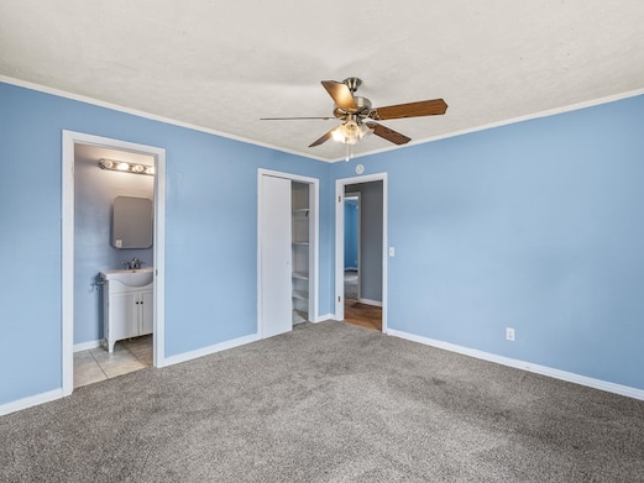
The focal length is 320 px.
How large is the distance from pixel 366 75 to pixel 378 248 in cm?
406

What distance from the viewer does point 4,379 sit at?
2458 mm

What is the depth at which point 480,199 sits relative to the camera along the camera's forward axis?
340cm

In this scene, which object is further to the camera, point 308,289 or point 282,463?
point 308,289

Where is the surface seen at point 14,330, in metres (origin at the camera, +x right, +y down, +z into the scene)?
(-2.28, 0.66, 2.49)

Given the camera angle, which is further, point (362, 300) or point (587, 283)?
point (362, 300)

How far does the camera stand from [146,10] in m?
1.68

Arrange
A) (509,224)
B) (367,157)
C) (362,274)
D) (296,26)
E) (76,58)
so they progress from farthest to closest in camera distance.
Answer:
(362,274), (367,157), (509,224), (76,58), (296,26)

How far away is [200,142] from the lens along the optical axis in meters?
3.51

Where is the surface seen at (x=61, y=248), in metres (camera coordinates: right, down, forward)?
(-2.08, 0.06, 2.66)

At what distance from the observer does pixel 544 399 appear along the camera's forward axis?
2.52 meters

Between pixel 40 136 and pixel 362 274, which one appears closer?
pixel 40 136

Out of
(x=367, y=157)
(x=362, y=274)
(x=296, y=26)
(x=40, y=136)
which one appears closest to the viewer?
(x=296, y=26)

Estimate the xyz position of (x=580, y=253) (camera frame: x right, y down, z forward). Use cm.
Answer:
(227, 11, 276)

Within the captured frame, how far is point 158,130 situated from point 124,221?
58.2 inches

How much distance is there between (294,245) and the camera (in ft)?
17.3

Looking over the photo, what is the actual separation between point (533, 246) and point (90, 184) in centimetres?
485

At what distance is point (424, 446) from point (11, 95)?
12.4 ft

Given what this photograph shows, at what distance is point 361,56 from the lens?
203 centimetres

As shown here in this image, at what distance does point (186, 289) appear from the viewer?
11.3 ft

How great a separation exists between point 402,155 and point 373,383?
269cm

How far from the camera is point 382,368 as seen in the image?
318 centimetres

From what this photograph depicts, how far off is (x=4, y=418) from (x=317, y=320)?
3.25 meters
